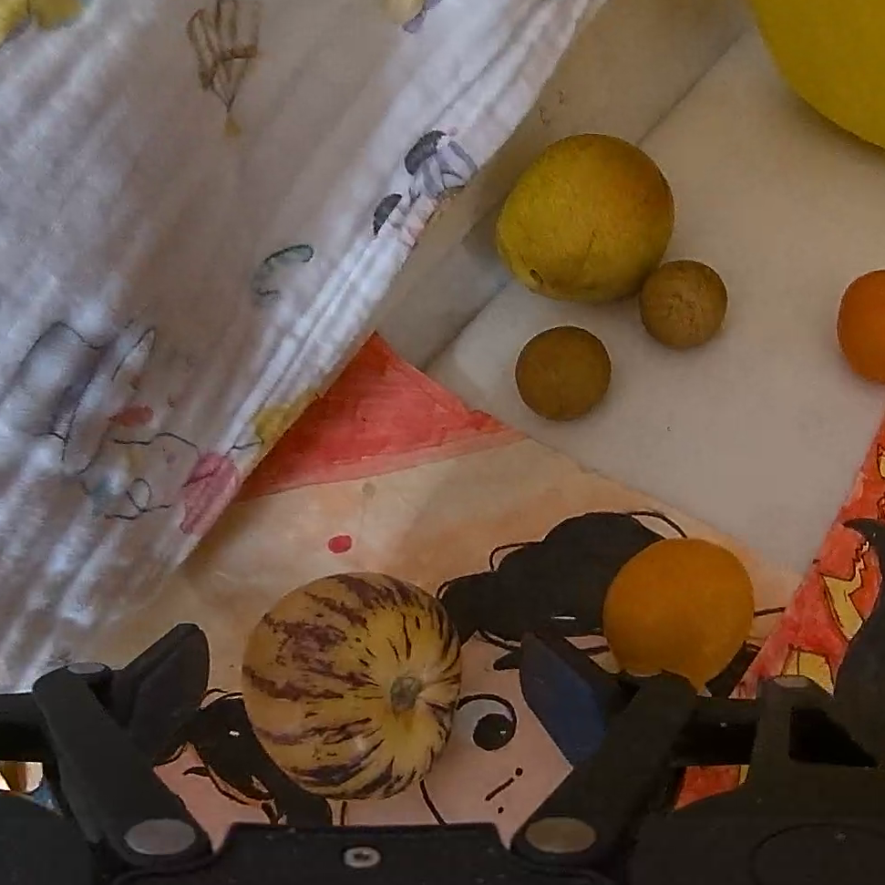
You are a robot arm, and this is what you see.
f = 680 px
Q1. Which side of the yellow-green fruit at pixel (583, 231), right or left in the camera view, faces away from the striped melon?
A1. Right

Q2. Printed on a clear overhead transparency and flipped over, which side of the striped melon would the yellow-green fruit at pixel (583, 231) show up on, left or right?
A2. Left

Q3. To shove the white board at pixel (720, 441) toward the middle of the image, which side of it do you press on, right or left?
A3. Right

